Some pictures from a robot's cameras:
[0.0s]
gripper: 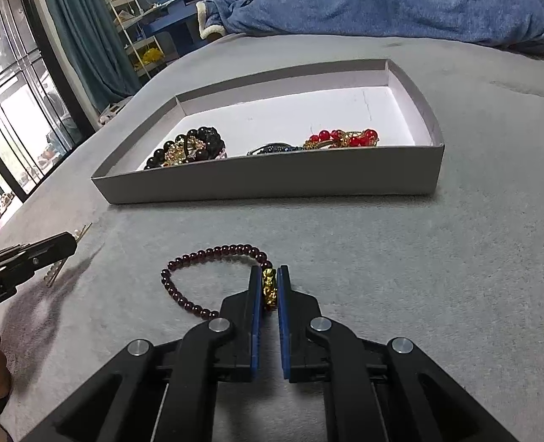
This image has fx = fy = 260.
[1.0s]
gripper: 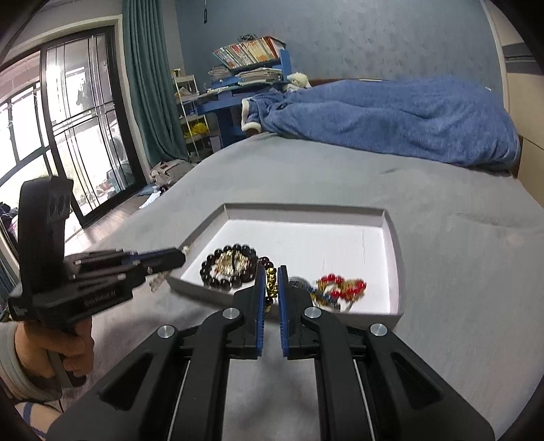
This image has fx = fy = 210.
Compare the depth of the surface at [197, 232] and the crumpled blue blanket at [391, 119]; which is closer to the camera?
Closer: the surface at [197, 232]
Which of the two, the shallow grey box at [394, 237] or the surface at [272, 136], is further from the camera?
The surface at [272, 136] is further away.
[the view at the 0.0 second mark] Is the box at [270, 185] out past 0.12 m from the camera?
Yes.
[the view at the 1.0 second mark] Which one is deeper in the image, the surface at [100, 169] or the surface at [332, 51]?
Probably the surface at [100, 169].
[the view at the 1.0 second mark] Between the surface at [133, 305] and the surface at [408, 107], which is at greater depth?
The surface at [408, 107].
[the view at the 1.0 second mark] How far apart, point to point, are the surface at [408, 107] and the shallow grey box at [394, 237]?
approx 0.847 m
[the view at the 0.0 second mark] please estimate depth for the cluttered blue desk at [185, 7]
Estimated at 1.056 m.
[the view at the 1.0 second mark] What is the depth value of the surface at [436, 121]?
Maybe 0.597 m.
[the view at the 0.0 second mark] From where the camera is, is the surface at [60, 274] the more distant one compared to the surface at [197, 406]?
Yes.
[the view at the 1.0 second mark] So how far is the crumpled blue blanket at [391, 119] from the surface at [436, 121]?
approx 0.220 m
